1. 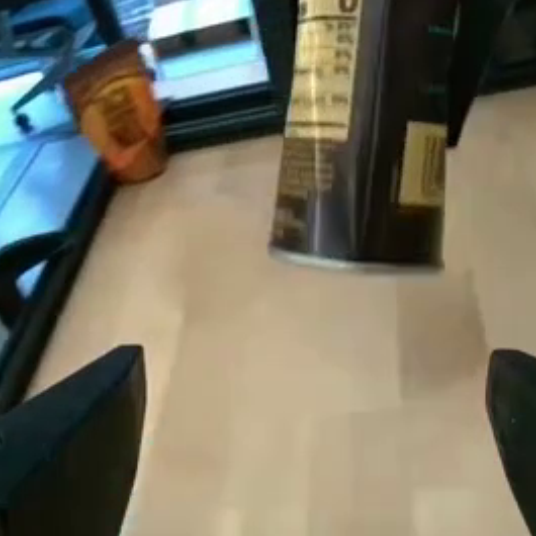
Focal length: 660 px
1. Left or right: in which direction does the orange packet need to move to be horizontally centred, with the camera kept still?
right
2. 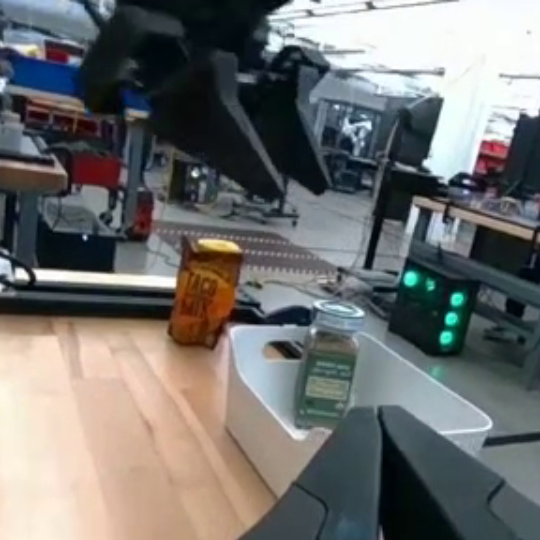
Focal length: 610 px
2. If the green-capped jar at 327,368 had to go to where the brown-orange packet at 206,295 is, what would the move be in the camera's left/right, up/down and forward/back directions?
126 mm to the left / 72 mm up / 154 mm forward
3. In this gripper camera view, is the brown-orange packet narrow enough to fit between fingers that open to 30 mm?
no
